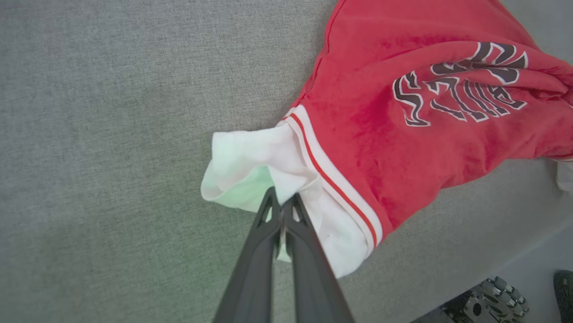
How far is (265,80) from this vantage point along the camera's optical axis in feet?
0.509

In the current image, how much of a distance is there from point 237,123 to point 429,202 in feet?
0.500

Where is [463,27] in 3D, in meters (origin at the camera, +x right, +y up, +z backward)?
(0.164, 0.117, -0.193)

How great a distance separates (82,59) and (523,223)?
40.4 cm

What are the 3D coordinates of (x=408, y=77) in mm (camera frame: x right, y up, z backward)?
(95, 59, -168)

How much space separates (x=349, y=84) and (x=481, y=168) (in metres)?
0.131

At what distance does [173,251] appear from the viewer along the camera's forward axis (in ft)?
0.426

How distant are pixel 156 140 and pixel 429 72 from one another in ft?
0.678

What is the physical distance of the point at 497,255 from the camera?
206 millimetres

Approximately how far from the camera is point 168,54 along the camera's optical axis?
0.478 ft

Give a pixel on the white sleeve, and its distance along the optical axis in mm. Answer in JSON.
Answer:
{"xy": [251, 152], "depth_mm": 126}

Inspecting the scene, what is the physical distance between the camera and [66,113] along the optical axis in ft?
0.417

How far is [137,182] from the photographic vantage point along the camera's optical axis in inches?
5.09

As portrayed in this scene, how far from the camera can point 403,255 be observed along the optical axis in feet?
0.588

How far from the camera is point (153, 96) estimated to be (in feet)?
0.456

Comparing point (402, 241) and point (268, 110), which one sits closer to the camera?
point (268, 110)

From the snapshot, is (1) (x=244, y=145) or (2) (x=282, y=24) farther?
(2) (x=282, y=24)
